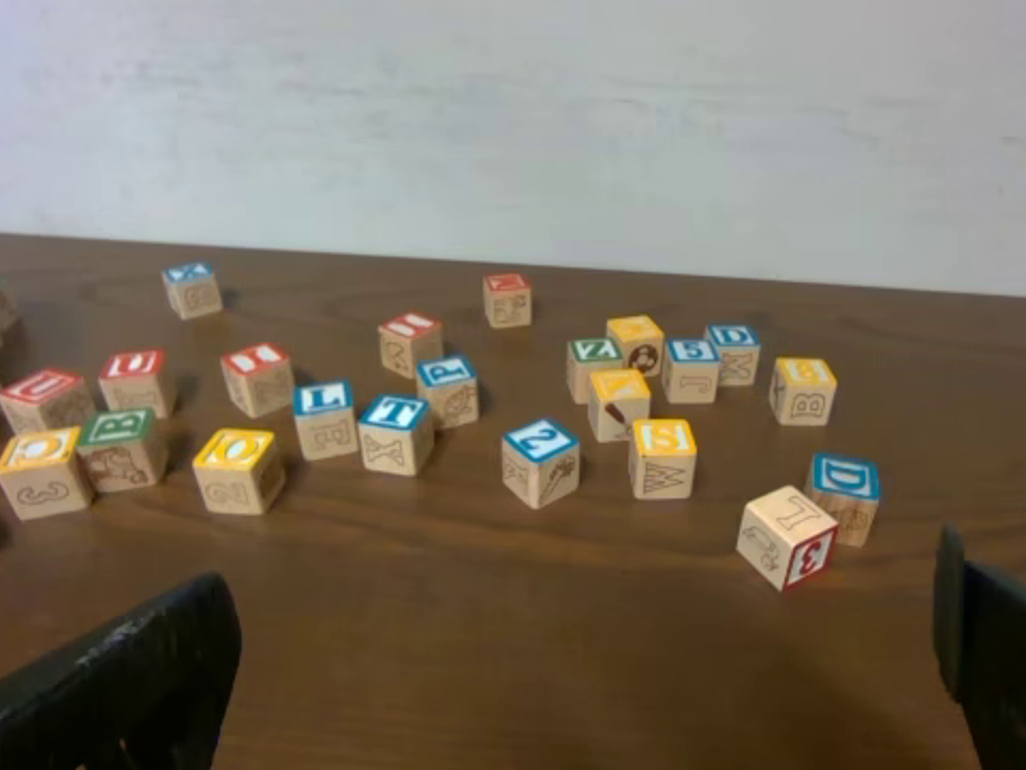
Which side of the image centre has room free of the yellow-faced cube near x=804, y=377, left or right? -> left
If one sentence says the yellow-faced cube near x=804, y=377 is not left of centre and another says the yellow-faced cube near x=804, y=377 is not right of centre, which sentence is correct, the second or the first? -> the first
